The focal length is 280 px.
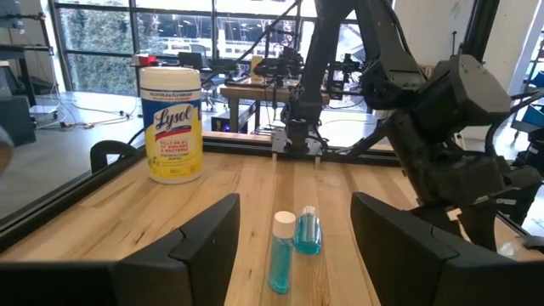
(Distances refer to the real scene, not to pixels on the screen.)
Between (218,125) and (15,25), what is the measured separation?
3.450 meters

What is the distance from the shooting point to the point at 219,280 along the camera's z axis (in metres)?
0.078

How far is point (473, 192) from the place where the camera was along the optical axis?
268 millimetres

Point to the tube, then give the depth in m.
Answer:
(308, 231), 0.384 m

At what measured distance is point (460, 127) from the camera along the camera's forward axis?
0.290 m

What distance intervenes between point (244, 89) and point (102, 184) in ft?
4.949

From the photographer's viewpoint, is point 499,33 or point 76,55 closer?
point 499,33

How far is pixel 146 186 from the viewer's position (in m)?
0.516

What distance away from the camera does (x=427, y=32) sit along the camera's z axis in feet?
12.942

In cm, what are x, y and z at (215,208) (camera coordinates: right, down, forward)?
(-1.9, 1.7, 8.9)

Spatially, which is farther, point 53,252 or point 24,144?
point 24,144

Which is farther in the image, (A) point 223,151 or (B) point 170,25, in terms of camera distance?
(B) point 170,25

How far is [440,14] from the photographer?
151.37 inches

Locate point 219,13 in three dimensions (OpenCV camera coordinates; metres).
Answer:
(-0.823, -2.167, 4.166)

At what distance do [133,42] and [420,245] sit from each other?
540.5 cm

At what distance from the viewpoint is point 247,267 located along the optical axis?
1.110ft

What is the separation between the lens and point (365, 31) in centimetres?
40.1

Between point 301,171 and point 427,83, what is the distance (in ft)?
1.159
